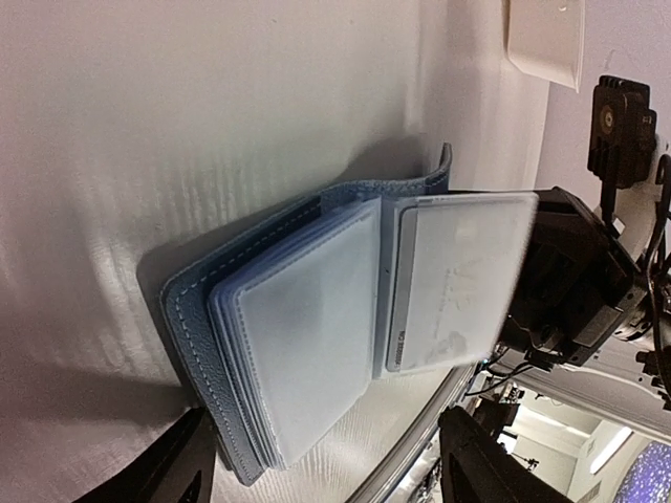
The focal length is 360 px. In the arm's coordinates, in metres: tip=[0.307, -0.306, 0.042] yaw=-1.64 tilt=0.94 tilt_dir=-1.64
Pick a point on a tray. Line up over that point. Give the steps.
Tray: at (545, 43)
Spot straight below the gripper: (283, 406)
Gap right in the picture ≈ 0.253 m
Gap up in the picture ≈ 0.139 m
Picture right, in the arm's axes = (cos(yaw), sin(yaw)) = (cos(-1.64), sin(-1.64)) = (-0.069, -0.998)
Picture up, in the arm's axes = (-sin(yaw), cos(yaw)) = (0.998, -0.069)
Move = gap right · picture right + gap up · picture up = 0.253 · (-0.069, -0.998) + 0.139 · (0.998, -0.069) = (0.121, -0.262) m
Goal = tip + move = (0.307, -0.306) + (0.121, -0.262) = (0.428, -0.568) m
Length of the move = √(0.121² + (-0.262)²) = 0.289 m
Lined up before the move (within 0.02 m)? 0.289 ≥ 0.02, so no
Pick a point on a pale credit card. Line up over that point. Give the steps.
Pale credit card: at (461, 277)
Spot straight below the gripper: (283, 406)
Gap right in the picture ≈ 0.067 m
Gap up in the picture ≈ 0.024 m
Picture right, in the arm's axes = (cos(yaw), sin(yaw)) = (cos(-1.64), sin(-1.64)) = (-0.069, -0.998)
Picture up, in the arm's axes = (-sin(yaw), cos(yaw)) = (0.998, -0.069)
Move = gap right · picture right + gap up · picture up = 0.067 · (-0.069, -0.998) + 0.024 · (0.998, -0.069) = (0.019, -0.069) m
Goal = tip + move = (0.307, -0.306) + (0.019, -0.069) = (0.326, -0.375) m
Length of the move = √(0.019² + (-0.069)²) = 0.072 m
Lined up before the move (within 0.02 m)? 0.072 ≥ 0.02, so no
